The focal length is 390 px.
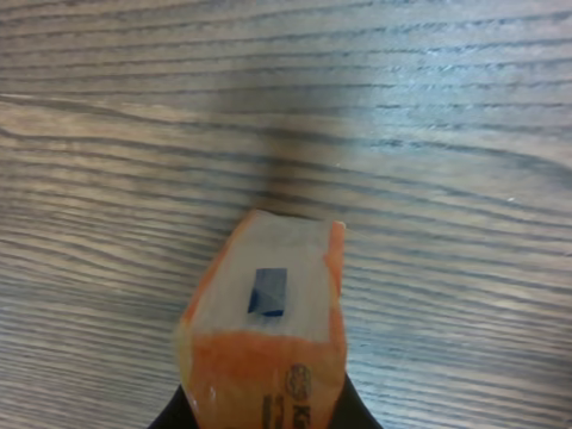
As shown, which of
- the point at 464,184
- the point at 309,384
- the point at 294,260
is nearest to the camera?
the point at 309,384

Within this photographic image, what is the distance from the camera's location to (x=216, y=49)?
0.130 metres

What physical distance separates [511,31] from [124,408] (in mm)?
196

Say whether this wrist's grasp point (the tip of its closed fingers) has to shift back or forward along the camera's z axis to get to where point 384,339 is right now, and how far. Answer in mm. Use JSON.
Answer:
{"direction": "forward", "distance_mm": 47}

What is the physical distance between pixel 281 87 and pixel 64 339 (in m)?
0.133

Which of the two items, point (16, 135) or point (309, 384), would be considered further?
point (16, 135)

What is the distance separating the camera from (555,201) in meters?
0.130

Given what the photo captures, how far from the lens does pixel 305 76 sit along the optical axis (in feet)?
0.423

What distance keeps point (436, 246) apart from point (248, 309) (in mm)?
79

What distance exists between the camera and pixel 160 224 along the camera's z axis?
14.2 cm

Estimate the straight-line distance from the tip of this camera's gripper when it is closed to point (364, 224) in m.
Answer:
0.062

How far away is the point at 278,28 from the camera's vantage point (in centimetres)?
12.7

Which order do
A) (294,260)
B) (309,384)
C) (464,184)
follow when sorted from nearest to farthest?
1. (309,384)
2. (294,260)
3. (464,184)

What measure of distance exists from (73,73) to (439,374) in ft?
0.563

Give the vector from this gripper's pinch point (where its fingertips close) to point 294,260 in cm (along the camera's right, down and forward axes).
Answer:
(1.0, -2.1, 1.3)

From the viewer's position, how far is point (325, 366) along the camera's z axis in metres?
0.073

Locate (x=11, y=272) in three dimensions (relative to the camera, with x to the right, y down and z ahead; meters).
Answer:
(-0.113, 0.024, 0.150)

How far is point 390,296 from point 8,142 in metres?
0.154

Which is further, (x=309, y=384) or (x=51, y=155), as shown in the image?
(x=51, y=155)

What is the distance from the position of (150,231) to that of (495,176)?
0.120m

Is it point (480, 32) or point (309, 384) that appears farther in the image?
point (480, 32)

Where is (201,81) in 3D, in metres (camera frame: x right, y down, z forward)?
(-0.029, -0.046, 0.132)

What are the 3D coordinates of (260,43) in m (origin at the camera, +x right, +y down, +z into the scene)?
(-0.009, -0.057, 0.128)

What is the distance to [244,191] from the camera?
137 millimetres

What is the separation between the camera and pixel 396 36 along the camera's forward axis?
12.5 cm

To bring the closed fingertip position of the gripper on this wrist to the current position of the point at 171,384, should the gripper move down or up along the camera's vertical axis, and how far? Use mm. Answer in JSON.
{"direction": "down", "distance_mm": 35}

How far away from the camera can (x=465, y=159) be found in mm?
129
